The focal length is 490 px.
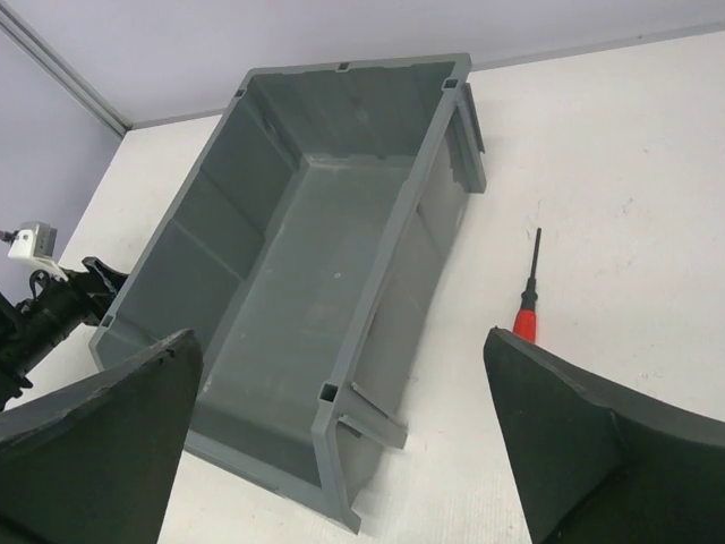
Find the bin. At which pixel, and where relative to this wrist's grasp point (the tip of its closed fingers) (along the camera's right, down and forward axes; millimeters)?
(383, 278), offset (22, -14, 247)

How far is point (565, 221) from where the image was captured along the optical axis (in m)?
0.545

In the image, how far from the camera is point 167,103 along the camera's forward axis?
95.5 centimetres

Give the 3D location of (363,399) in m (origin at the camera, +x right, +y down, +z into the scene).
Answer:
(0.000, 0.104, 0.398)

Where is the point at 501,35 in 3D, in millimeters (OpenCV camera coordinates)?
(193, -329, 686)

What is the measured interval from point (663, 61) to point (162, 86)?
0.814 meters

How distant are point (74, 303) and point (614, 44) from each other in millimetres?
764

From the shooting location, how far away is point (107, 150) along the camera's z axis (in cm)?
102.9

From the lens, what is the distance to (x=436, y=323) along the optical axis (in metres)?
0.540

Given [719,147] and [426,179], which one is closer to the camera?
[426,179]

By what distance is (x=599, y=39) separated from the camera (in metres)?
0.657

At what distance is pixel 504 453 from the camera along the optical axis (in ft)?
1.492

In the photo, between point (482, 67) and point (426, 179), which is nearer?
point (426, 179)

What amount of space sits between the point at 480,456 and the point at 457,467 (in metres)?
0.025

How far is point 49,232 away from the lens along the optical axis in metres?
0.560

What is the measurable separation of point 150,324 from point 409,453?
31.0 centimetres

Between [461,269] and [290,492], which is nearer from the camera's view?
[290,492]

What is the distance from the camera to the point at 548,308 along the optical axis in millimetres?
505
